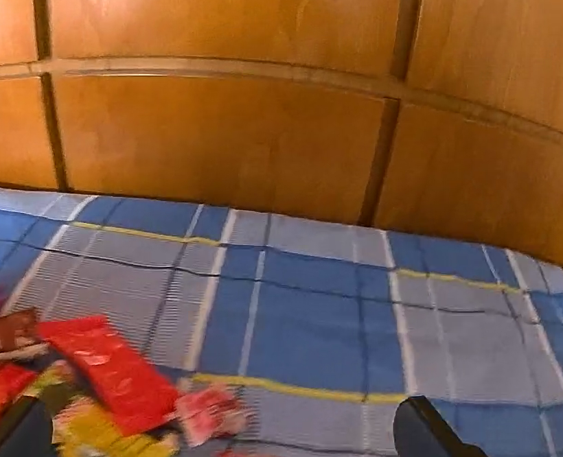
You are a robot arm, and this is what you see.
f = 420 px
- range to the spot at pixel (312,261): 425 millimeters
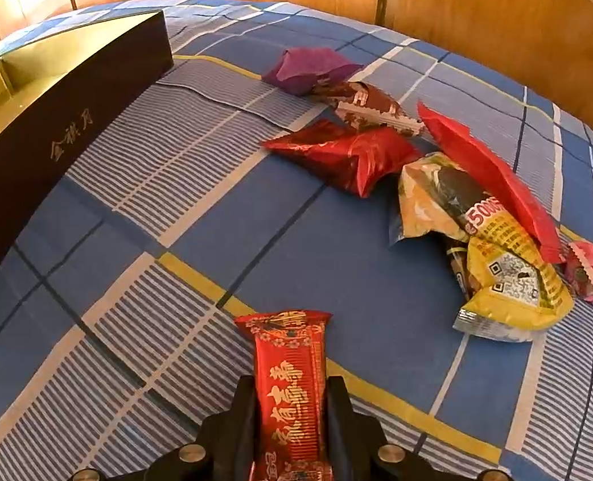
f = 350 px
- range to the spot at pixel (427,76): 271 millimeters
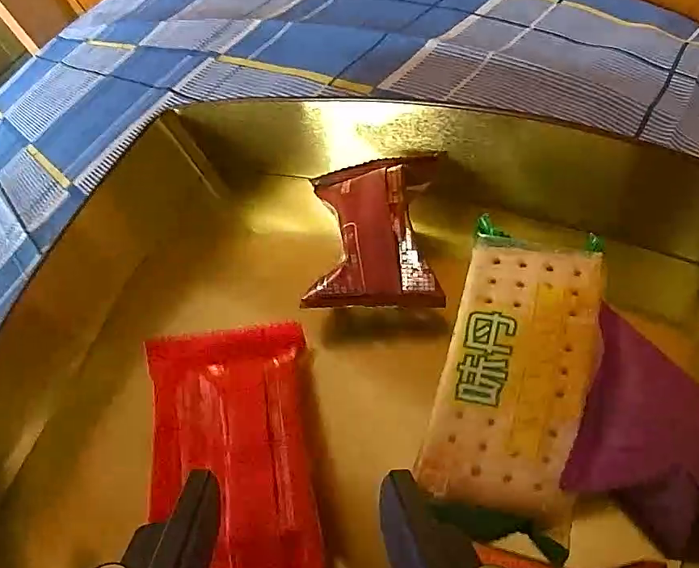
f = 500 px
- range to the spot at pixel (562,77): 237 millimeters
